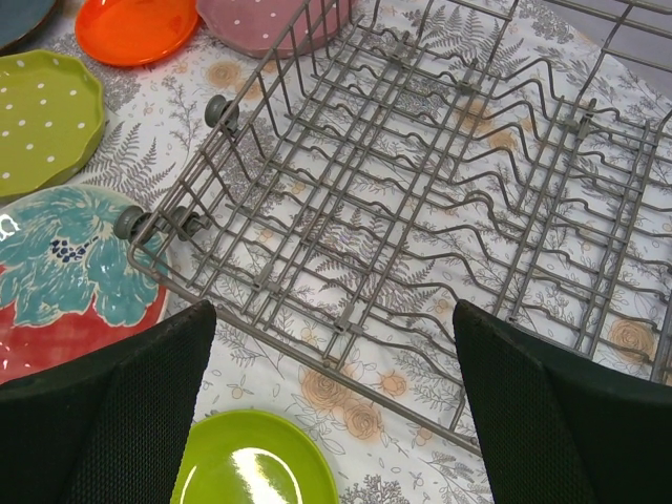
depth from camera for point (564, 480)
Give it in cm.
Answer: Approximately 7.5 cm
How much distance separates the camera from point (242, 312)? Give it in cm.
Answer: Approximately 37.2 cm
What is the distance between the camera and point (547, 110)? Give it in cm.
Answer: Approximately 43.8 cm
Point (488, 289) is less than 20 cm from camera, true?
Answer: No
